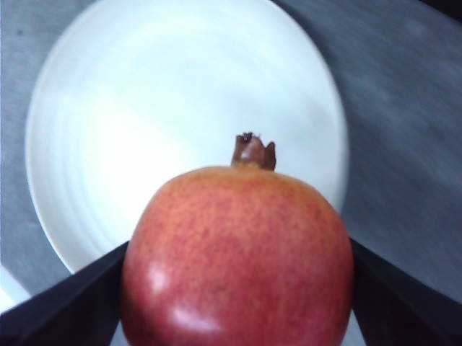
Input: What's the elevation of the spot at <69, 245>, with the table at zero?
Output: It's 1.6 cm up.
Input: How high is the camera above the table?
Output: It's 20.3 cm up.
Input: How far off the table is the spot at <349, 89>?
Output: Its height is 0.0 cm.
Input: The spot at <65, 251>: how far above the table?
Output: It's 1.8 cm up.
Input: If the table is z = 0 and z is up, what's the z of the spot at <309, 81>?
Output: It's 1.7 cm up.
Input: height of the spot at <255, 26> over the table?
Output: It's 1.6 cm up.
